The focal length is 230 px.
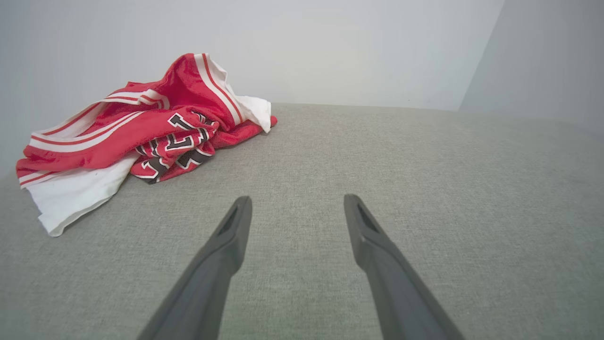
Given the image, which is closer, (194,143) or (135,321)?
(135,321)

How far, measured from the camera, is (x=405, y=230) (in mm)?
212

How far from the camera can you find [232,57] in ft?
1.892

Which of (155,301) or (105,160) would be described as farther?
(105,160)

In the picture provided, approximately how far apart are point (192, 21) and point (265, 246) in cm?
55.6

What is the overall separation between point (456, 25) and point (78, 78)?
0.972 m

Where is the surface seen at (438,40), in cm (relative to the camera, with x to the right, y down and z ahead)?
(35.9, -31.7, 59.0)

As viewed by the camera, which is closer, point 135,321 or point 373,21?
point 135,321

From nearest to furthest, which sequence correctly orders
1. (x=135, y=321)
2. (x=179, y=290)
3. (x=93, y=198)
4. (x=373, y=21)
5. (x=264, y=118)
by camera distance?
(x=179, y=290) < (x=135, y=321) < (x=93, y=198) < (x=264, y=118) < (x=373, y=21)

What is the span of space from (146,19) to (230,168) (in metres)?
0.490

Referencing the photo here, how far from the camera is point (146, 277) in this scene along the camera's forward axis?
177 mm

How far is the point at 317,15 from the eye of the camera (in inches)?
21.23

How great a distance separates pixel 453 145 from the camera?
319mm

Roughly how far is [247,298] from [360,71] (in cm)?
60.6

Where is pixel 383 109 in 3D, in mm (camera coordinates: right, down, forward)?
(147, -93, 411)

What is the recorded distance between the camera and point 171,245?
197 mm

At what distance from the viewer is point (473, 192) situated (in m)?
0.248

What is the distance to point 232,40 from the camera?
55.5 cm

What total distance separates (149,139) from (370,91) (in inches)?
22.80

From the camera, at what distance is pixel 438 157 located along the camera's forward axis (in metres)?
0.295

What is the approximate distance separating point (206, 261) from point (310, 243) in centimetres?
14.1

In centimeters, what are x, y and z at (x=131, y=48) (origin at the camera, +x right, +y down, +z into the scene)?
(-40.4, -27.1, 53.9)

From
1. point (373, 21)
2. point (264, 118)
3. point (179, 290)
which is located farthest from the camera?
point (373, 21)
